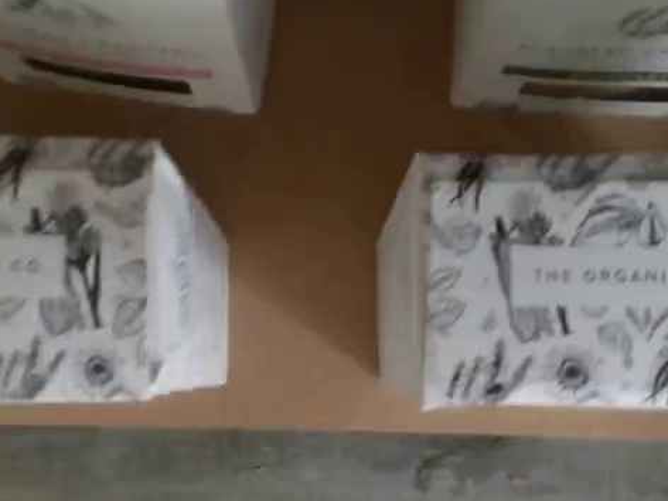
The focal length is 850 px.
**Where along the depth axis is pixel column 525, row 180, counting from the camera? Give it in cm. Just the number.**
20.9

**Which is closest to the camera between pixel column 442, row 341 and pixel column 211, row 474?**
pixel column 442, row 341

**Determine whether pixel column 211, row 108 is positioned farther from the camera than pixel column 619, row 176.**
Yes

**Can you tell me which is farther away, pixel column 571, row 40 or pixel column 275, row 473?**
pixel column 275, row 473

**What's the as-the-crow-flies distance from pixel column 211, row 474 to pixel column 619, row 176? Give it in cm. Just the number.**
30.6

